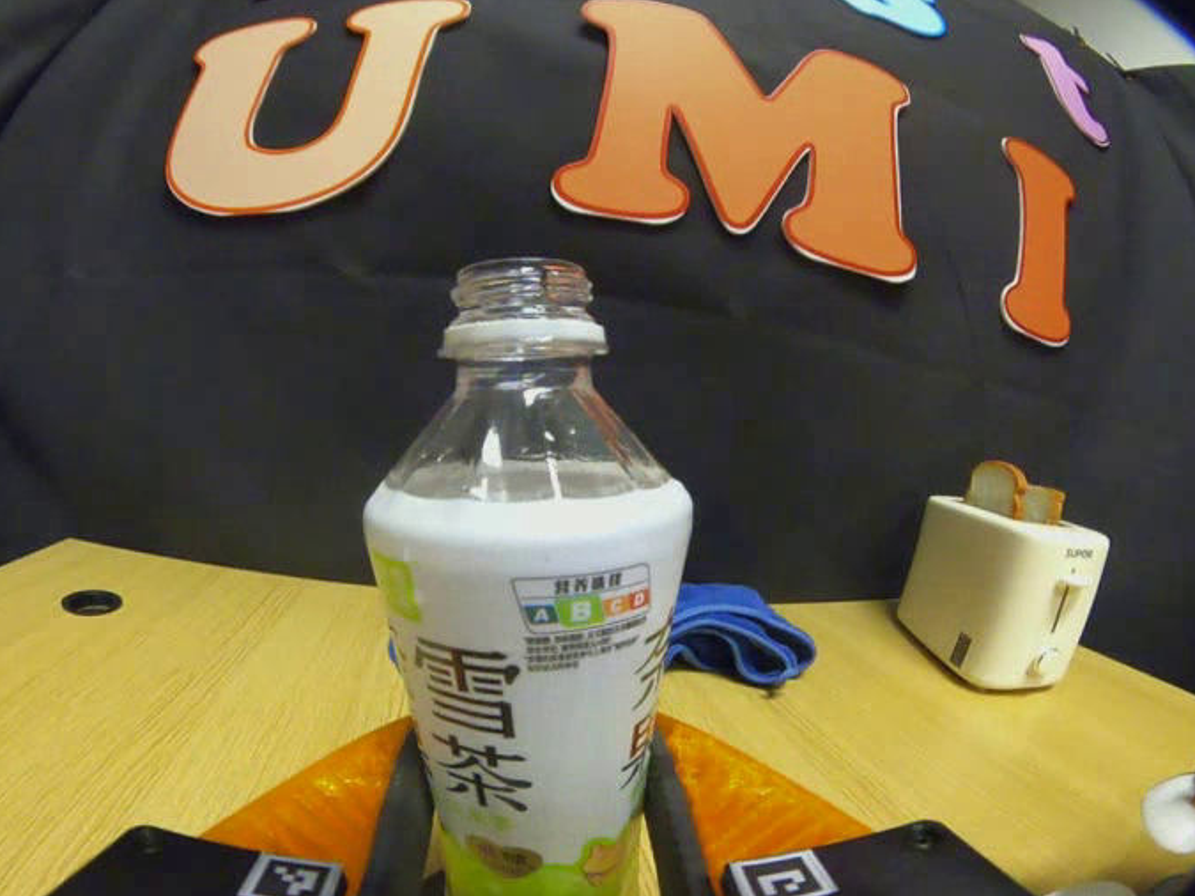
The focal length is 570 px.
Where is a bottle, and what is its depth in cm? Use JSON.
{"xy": [526, 509], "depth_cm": 8.1}
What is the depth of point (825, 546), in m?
0.519
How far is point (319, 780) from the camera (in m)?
0.098
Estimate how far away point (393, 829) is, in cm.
8.5
